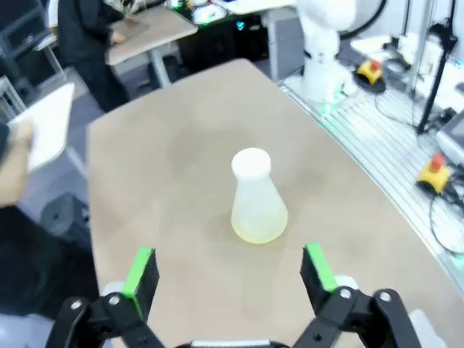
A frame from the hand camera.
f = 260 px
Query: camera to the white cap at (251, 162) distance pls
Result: Roughly 0.352 m.
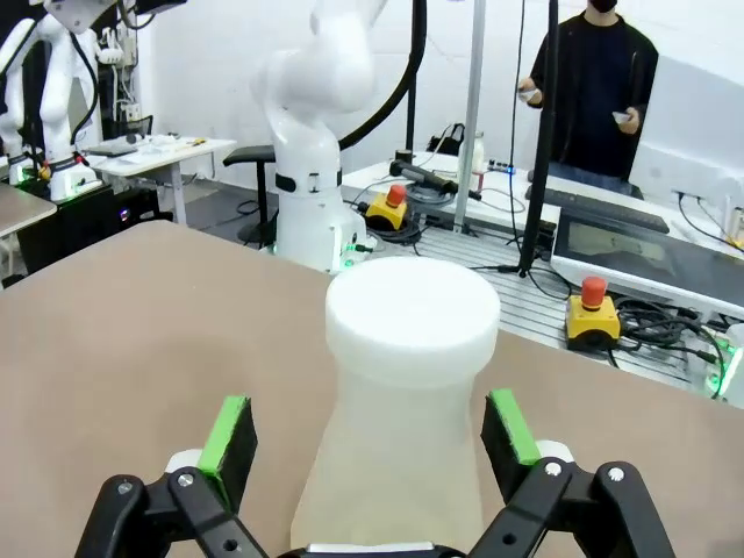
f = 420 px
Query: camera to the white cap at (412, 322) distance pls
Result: Roughly 0.109 m.
